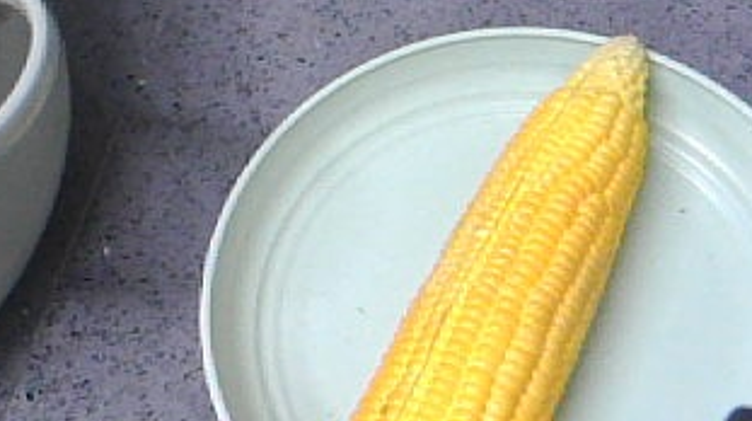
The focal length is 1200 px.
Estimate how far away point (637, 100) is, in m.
0.383
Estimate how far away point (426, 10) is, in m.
0.460
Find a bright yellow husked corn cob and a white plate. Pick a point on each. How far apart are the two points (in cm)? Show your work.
Bright yellow husked corn cob: pixel (455, 412), depth ≈ 32.7 cm
White plate: pixel (733, 303), depth ≈ 37.4 cm
Gap across the image ≈ 9.3 cm
Depth gap = 37.4 - 32.7 = 4.7 cm
Total distance = √(gap across the image² + depth gap²) = √(9.3² + 4.7²) = 10.4 cm
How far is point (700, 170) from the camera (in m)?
0.393
